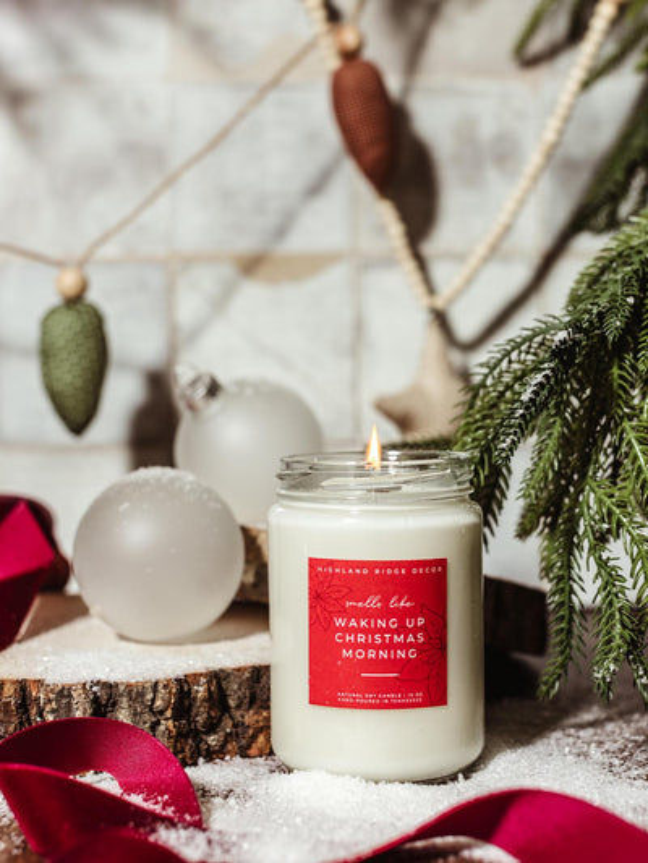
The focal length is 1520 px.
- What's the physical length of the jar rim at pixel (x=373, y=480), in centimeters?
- About 7.2 cm, I think.
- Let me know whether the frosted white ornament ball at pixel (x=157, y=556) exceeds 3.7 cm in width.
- Yes.
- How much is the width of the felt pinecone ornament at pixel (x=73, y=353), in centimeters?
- That'd be about 3.3 cm.
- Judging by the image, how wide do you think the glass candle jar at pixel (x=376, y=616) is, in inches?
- The glass candle jar at pixel (x=376, y=616): about 3.0 in.
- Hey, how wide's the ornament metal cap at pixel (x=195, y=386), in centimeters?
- Best guess: 2.0 cm.
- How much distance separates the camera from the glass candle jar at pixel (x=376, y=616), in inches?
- 21.9 in.
